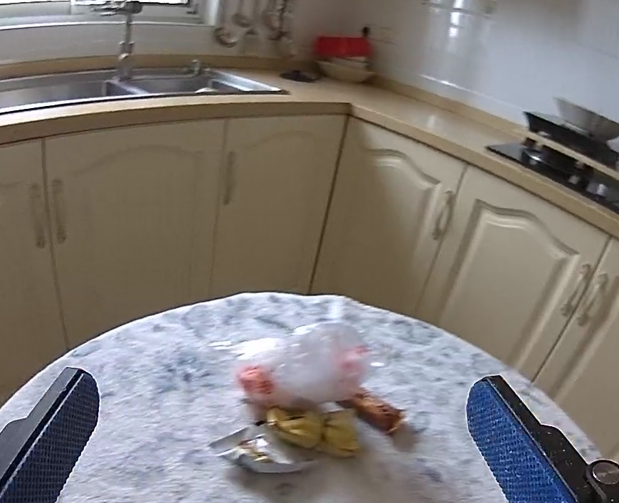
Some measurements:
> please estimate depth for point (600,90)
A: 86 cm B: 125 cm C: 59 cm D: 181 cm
B: 125 cm
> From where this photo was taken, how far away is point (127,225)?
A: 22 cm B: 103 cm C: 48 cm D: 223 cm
B: 103 cm
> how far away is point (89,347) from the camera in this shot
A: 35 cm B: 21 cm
A: 35 cm
